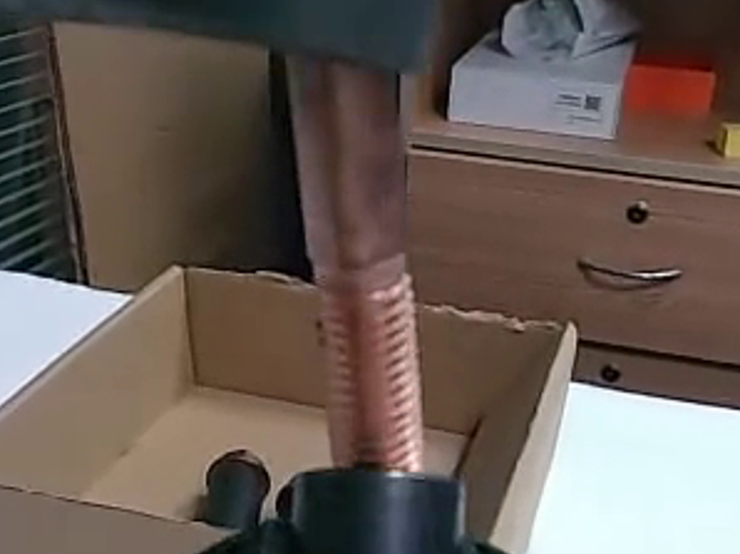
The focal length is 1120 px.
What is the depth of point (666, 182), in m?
1.183
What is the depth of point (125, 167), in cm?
132.1
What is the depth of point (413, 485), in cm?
12.4
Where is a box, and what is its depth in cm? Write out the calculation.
Position in the image: (497, 88)
Opposite edges: (453, 76), (621, 91)
Apparent span = √((621 − 453)² + (91 − 76)²) = 169 px
Real span ≈ 19.2 cm
Depth = focal length × real span ÷ apparent span = 1120 × 19.2 ÷ 169 = 127.2 cm
